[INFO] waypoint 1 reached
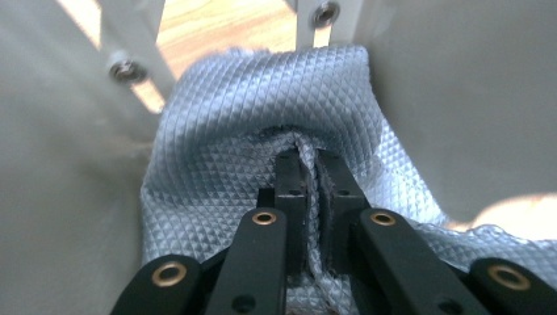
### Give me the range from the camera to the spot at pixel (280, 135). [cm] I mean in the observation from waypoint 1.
11 cm

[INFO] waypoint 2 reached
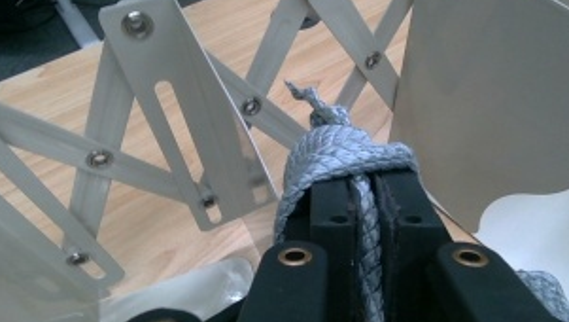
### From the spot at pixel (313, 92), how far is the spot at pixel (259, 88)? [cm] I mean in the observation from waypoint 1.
2 cm

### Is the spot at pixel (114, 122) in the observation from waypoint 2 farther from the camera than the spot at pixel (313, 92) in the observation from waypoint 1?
yes

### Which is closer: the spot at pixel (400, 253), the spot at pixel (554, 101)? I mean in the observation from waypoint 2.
the spot at pixel (400, 253)

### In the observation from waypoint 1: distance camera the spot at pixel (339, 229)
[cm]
8 cm

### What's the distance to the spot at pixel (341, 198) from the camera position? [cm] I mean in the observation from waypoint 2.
9 cm

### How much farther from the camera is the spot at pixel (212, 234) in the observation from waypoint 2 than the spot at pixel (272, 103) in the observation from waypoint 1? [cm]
19 cm

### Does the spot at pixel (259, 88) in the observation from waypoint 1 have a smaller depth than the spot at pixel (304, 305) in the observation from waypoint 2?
no

